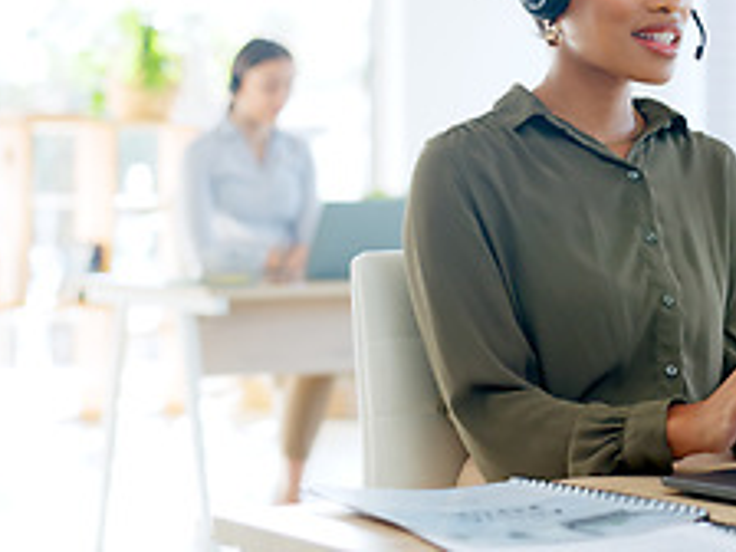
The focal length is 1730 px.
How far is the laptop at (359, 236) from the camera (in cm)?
391.6
